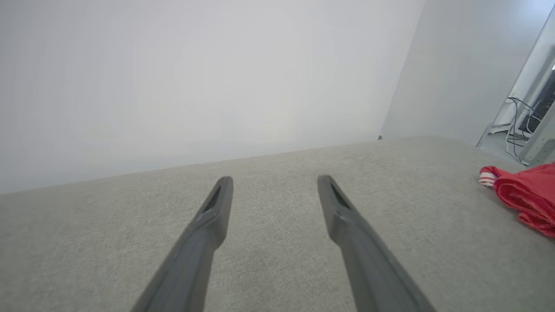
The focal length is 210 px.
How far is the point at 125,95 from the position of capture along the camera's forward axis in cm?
39.3

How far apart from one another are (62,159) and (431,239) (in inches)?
23.80

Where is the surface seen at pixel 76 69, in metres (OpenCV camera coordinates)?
(-0.331, -0.127, 0.344)

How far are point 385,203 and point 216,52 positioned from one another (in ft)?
1.286

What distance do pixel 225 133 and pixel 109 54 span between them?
0.256m

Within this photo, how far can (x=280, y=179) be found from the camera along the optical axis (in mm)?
313

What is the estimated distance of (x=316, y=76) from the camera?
1.762 feet

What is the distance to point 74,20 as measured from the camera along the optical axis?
1.020 ft

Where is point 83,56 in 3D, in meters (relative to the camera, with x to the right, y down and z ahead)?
(-0.314, -0.146, 0.339)

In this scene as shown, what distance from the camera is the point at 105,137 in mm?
409

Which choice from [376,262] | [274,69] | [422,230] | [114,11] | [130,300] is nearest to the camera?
[376,262]

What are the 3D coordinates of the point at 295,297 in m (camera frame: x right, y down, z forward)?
(0.016, 0.122, 0.169)

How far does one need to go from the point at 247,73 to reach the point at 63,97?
0.331 meters

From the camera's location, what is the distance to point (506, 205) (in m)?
0.285

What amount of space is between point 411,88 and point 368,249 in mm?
789

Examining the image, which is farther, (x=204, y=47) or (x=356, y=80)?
(x=356, y=80)

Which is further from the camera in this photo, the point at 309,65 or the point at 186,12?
the point at 309,65

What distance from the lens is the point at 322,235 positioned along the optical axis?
0.729 feet

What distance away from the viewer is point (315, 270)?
18.9 cm

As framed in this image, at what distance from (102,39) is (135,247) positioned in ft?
1.100

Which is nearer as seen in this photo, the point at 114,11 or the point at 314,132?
the point at 114,11

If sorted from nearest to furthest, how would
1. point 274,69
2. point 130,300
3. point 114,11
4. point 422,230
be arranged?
1. point 130,300
2. point 422,230
3. point 114,11
4. point 274,69

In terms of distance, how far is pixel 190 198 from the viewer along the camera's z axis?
271mm
